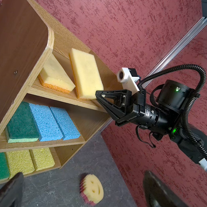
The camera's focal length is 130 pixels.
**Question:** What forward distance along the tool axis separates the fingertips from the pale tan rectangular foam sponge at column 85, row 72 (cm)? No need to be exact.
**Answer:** About 27 cm

